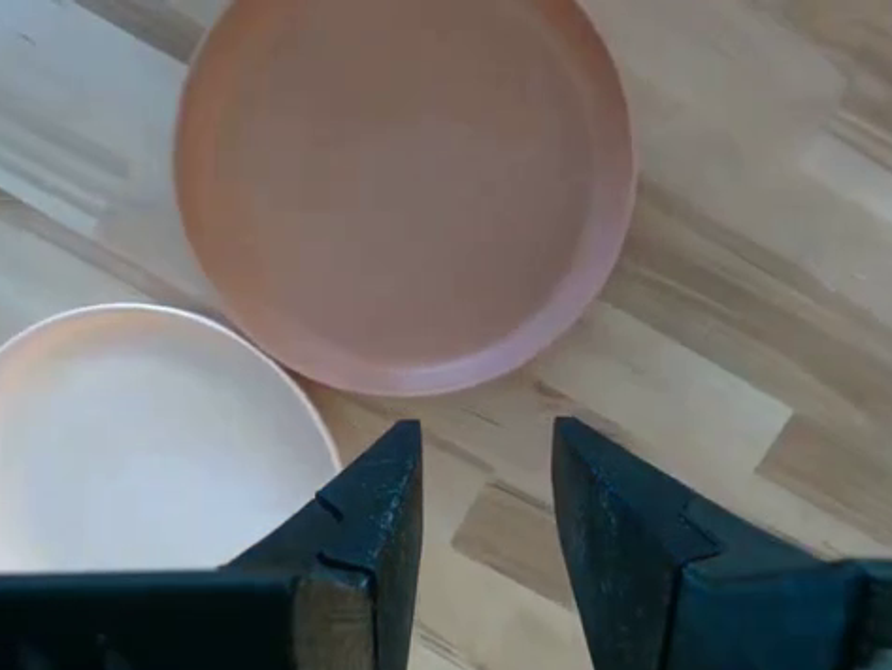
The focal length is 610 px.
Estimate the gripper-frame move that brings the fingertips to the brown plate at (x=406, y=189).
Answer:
21 mm left; 24 mm up; 177 mm forward.
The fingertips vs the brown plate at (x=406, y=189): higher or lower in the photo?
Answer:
Lower.
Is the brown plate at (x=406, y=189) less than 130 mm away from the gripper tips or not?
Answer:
No.
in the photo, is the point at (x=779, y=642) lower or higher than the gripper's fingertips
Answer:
Lower.
